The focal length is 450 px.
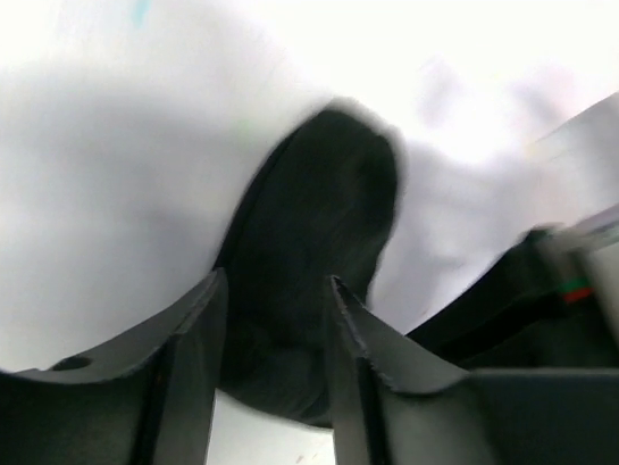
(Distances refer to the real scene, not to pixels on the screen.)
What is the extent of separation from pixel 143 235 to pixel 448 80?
17.9 cm

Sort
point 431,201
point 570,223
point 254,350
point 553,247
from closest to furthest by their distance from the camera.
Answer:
point 553,247 < point 254,350 < point 431,201 < point 570,223

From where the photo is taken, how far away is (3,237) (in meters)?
0.14

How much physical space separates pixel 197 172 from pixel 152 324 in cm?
8.9

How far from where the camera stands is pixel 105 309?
0.17m

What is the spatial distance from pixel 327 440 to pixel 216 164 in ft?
0.59

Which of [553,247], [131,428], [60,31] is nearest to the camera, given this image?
[131,428]

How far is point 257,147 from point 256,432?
0.14 metres

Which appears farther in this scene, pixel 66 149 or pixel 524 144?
pixel 524 144

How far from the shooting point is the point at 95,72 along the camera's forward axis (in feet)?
0.47

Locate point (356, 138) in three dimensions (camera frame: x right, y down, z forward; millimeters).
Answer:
(22, -45, 213)

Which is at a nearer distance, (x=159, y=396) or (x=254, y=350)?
(x=159, y=396)

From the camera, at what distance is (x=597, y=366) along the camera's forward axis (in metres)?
0.14

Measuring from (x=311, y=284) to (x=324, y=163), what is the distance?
5.8 centimetres

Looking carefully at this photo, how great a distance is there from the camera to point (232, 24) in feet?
0.55

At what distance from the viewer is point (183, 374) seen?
0.09m

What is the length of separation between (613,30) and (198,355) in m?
0.39

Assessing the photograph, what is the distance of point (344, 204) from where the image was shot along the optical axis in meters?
0.22

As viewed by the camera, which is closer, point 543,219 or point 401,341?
point 401,341

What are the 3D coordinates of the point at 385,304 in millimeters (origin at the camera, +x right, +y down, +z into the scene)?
(44, 42, 261)

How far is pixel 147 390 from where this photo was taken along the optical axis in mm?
68

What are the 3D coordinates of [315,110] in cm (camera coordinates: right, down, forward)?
(0.2, -5.4, 19.8)

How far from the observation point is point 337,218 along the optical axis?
21.7cm
